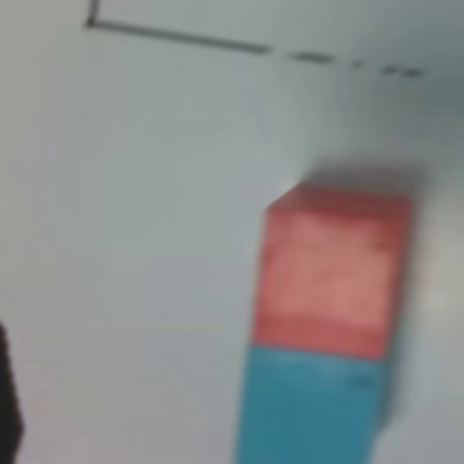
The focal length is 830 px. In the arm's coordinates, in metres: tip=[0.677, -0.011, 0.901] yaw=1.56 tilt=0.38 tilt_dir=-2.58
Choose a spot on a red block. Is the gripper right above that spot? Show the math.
Red block: pixel (336, 244)
Going straight down, the gripper lands at: (435, 190)
Gap right in the picture: about -0.024 m
Gap up in the picture: about -0.007 m
Picture right, in the arm's axes = (cos(yaw), sin(yaw)) = (cos(1.56), sin(1.56)) = (0.011, 1.000)
Picture up, in the arm's axes = (-sin(yaw), cos(yaw)) = (-1.000, 0.011)
Move = gap right * picture right + gap up * picture up = -0.024 * (0.011, 1.000) + (-0.007) * (-1.000, 0.011) = (0.007, -0.024) m
Target = tip + move = (0.677, -0.011) + (0.007, -0.024) = (0.684, -0.035) m
Distance to move = sqrt(0.007^2 + (-0.024)^2) = 0.025 m
Lined up (within 0.02 m)? 0.025 >= 0.02, so no
